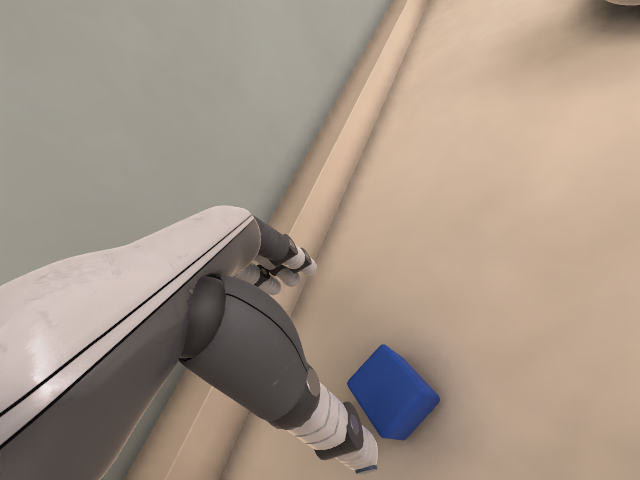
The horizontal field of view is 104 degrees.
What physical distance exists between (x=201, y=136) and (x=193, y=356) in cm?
32.3

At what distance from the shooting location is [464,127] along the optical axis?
0.385 m

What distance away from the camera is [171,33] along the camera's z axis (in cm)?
30.8

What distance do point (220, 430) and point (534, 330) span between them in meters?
0.338

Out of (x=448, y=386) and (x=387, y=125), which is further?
(x=387, y=125)

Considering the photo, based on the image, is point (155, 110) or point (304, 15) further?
point (304, 15)

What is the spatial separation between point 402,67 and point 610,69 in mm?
410

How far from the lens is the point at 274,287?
0.921 feet

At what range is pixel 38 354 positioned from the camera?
54mm

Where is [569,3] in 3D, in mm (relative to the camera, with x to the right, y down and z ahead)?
(403, -382, 407)

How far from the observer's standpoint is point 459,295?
25.7cm

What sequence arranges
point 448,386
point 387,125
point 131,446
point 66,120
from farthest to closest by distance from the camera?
point 387,125
point 131,446
point 66,120
point 448,386

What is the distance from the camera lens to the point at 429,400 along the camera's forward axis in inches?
7.89

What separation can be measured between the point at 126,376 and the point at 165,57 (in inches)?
14.74

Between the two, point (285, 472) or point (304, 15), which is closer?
point (285, 472)

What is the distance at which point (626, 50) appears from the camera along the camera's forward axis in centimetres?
30.4

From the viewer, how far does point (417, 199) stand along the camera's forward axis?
0.359 metres

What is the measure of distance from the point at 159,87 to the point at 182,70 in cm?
4.1

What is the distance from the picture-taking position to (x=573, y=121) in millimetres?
292

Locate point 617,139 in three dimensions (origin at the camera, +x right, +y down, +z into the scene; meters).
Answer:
(0.301, -0.102, 0.255)

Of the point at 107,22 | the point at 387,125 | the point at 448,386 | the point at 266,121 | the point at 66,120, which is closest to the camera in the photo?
the point at 448,386

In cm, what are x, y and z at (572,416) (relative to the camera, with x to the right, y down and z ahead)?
(17.4, 12.2, 17.4)

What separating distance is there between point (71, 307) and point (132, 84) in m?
0.323
